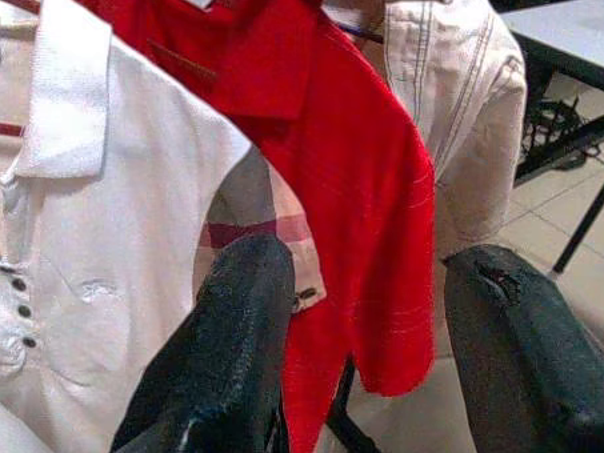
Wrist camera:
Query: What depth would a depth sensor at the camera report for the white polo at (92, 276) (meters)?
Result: 0.351
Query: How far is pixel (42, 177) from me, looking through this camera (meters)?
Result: 0.304
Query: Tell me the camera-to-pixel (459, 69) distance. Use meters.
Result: 0.435
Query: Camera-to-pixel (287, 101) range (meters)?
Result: 0.348
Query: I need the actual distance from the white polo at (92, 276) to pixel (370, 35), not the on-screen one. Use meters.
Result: 0.282
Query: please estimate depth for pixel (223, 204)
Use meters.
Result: 0.319
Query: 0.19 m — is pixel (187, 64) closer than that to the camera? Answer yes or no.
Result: No.
